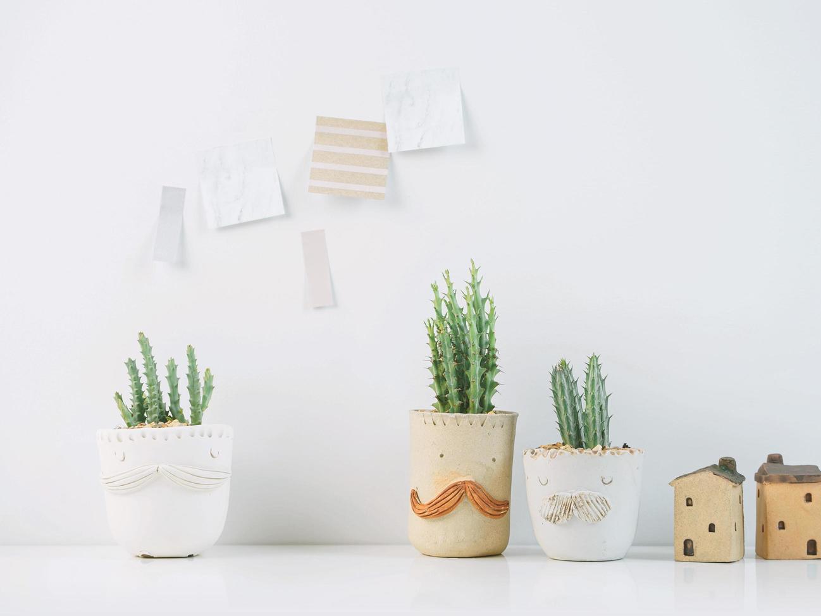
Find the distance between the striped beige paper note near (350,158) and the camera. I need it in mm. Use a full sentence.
The estimated depth of the striped beige paper note near (350,158) from the camera is 1180 millimetres.
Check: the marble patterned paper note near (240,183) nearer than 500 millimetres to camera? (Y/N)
N.
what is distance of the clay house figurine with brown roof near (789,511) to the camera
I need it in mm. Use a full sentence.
Seen from the camera, the clay house figurine with brown roof near (789,511) lies at a depth of 1073 millimetres.
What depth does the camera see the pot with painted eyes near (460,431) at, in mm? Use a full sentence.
The estimated depth of the pot with painted eyes near (460,431) from the camera is 1069 millimetres.
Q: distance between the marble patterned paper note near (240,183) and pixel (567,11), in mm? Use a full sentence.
The actual distance between the marble patterned paper note near (240,183) and pixel (567,11) is close to 355 millimetres.
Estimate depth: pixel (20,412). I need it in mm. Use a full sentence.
The estimated depth of pixel (20,412) from the camera is 1184 millimetres.
